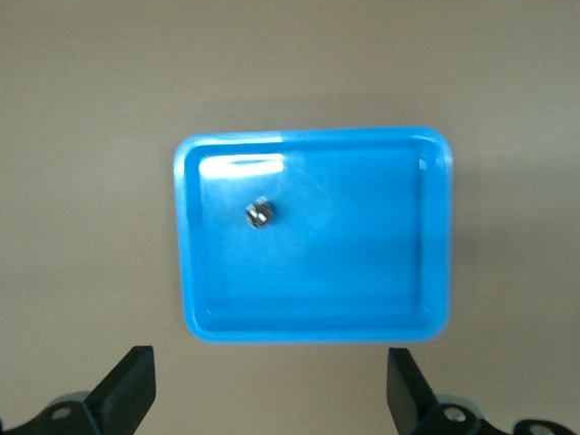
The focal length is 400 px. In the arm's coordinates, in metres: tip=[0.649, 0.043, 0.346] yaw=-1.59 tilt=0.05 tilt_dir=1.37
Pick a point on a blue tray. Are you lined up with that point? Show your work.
Blue tray: at (314, 231)
Going straight down, the gripper lands at: (300, 246)
Gap right in the picture ≈ 0.018 m
Gap up in the picture ≈ 0.018 m
Picture right, in the arm's axes = (cos(yaw), sin(yaw)) = (cos(-1.59), sin(-1.59)) = (-0.019, -1.000)
Picture up, in the arm's axes = (-sin(yaw), cos(yaw)) = (1.000, -0.019)
Move = gap right × picture right + gap up × picture up = 0.018 × (-0.019, -1.000) + 0.018 × (1.000, -0.019) = (0.018, -0.018) m
Target = tip + move = (0.649, 0.043) + (0.018, -0.018) = (0.667, 0.025) m
Distance to move = √(0.018² + (-0.018)²) = 0.025 m
Lined up (within 0.02 m)? 0.025 ≥ 0.02, so no
